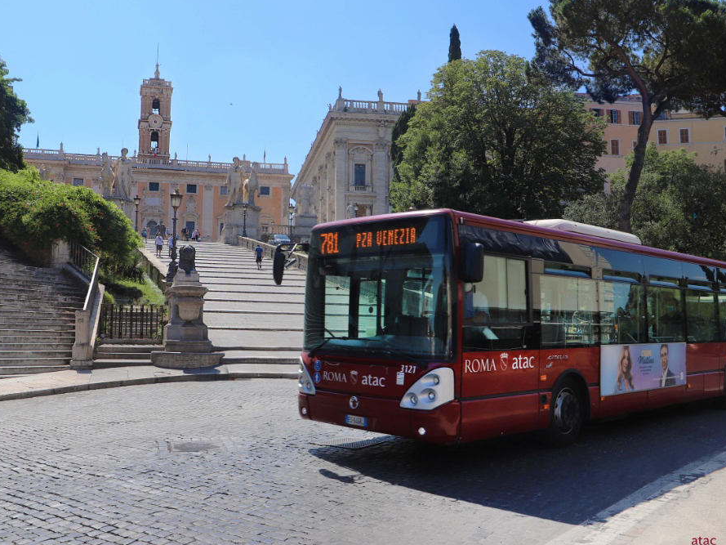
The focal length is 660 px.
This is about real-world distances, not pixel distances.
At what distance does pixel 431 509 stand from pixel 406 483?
0.89m

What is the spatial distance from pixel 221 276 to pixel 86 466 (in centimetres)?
2400

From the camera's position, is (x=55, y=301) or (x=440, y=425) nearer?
(x=440, y=425)

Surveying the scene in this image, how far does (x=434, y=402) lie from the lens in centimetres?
659

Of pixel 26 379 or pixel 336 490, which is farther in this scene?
pixel 26 379

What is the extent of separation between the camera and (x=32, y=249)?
21.1 meters

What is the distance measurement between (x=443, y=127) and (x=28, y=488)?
91.8ft

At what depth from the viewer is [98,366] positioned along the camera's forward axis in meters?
15.1

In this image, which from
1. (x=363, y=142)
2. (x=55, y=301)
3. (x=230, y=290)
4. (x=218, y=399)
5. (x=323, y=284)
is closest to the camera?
(x=323, y=284)

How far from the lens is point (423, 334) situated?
6820 mm

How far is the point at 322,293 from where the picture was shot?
7.75m

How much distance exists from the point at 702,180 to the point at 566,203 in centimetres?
598

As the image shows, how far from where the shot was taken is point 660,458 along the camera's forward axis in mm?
7972

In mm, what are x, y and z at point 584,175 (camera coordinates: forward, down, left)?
(31970, -4547, -10260)

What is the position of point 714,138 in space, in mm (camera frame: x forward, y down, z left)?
(60897, -11741, -30611)

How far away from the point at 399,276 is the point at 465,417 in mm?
1591

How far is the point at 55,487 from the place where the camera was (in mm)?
5790

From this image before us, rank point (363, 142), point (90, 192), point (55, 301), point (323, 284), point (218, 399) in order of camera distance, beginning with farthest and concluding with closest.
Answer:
point (363, 142) → point (90, 192) → point (55, 301) → point (218, 399) → point (323, 284)

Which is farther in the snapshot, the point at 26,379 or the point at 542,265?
the point at 26,379

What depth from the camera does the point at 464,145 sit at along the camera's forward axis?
3031 cm

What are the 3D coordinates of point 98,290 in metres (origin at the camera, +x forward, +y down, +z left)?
(17.87, 0.50, 7.35)

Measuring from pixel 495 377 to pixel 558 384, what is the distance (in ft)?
4.58

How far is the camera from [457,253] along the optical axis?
22.6 feet
